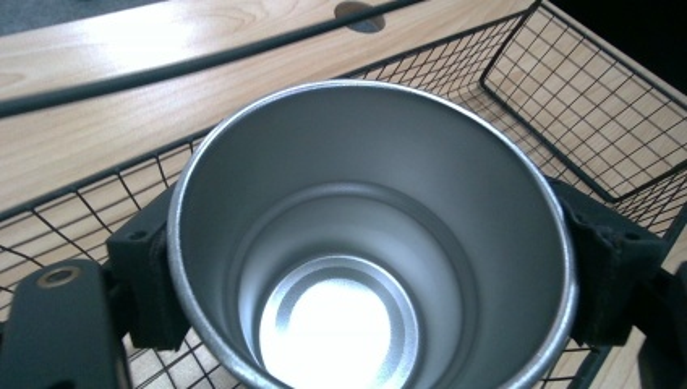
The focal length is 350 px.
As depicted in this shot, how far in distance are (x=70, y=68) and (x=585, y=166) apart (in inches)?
15.27

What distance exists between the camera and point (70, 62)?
9.32 inches

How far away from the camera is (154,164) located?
21.2cm

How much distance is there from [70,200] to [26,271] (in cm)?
4.1

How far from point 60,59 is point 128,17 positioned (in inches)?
2.43

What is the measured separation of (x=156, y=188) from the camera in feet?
0.67

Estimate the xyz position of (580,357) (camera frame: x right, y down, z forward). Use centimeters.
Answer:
(13.6, 9.3, 19.9)

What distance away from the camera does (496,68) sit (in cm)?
32.4

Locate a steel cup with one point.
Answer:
(368,243)

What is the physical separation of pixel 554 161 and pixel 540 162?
1.4cm

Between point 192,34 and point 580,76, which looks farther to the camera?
point 580,76

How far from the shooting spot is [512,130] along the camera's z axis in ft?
0.95

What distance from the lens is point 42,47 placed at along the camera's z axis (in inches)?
9.39

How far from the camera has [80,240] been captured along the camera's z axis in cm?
18.1

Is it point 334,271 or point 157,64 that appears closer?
point 334,271

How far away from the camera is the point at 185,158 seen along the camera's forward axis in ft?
0.72

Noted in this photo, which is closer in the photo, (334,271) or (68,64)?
(334,271)

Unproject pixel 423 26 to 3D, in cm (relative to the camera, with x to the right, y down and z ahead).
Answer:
(7.8, -16.4, 34.1)
